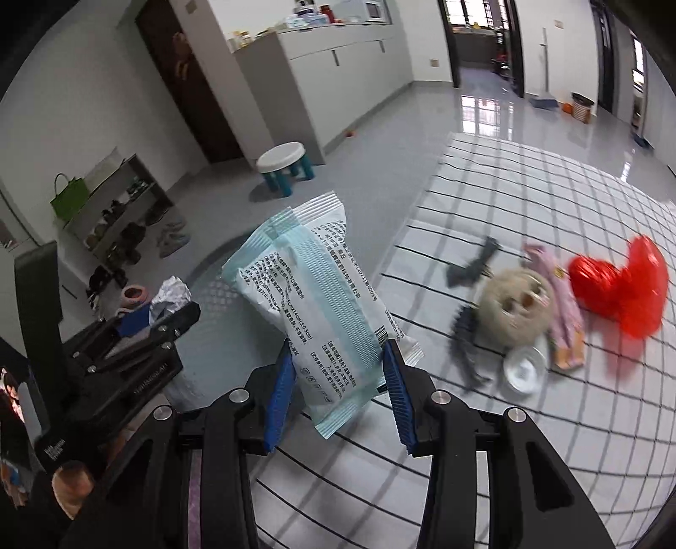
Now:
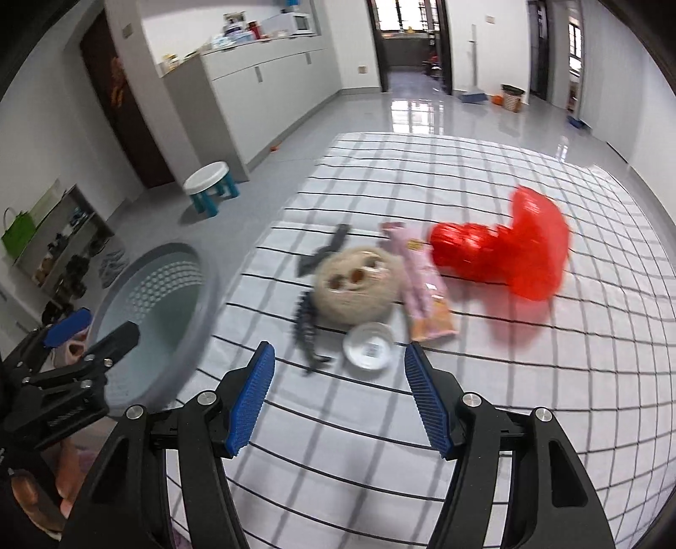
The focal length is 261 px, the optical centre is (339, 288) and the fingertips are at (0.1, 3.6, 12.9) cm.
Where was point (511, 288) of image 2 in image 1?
[621, 324]
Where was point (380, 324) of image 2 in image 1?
[534, 349]
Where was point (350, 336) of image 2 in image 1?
[509, 358]
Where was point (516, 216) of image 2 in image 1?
[634, 259]
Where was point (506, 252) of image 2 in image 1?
[627, 293]
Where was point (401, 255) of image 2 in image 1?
[549, 282]
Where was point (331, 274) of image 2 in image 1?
[502, 295]
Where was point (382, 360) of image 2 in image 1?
[531, 383]
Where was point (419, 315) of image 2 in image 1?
[563, 343]
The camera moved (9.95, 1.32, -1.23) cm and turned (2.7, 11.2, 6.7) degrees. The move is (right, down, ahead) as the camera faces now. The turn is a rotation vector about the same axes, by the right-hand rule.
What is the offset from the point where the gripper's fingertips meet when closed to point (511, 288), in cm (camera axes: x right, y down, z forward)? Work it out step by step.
Same point in image 1: (621, 324)
Lens distortion: too large to triangulate
Depth ≈ 20.5 cm
Right of the camera ≈ 16.1 cm
Down from the camera ≈ 0.0 cm
Offset = (right, down, depth) − fingertips = (16.1, 0.0, 20.5) − (0.1, 3.6, 12.9) = (16.0, -3.6, 7.6) cm
Between the fingers? no
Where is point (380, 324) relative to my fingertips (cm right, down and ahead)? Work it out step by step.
Same point in image 1: (534, 349)
Lens distortion: too large to triangulate
Depth ≈ 20.9 cm
Right of the camera ≈ 3.4 cm
Down from the camera ≈ 3.0 cm
Offset = (right, down, depth) − fingertips = (3.4, 3.0, 20.9) − (0.1, 3.6, 12.9) = (3.3, -0.6, 8.0) cm
Between the fingers? no
